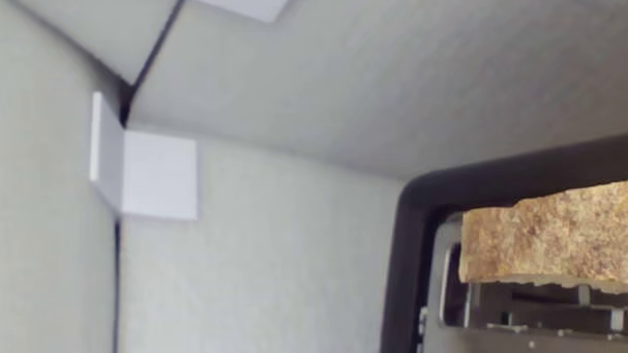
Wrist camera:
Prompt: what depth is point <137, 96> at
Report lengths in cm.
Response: 56 centimetres

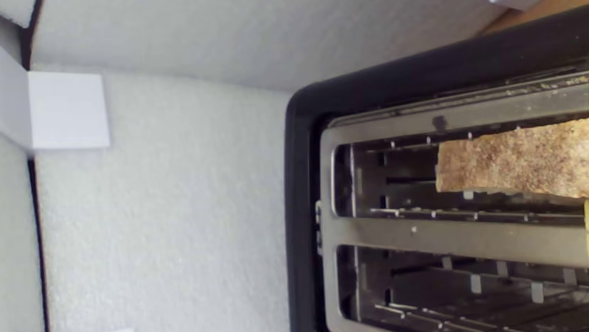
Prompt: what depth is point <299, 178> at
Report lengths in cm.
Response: 39 centimetres

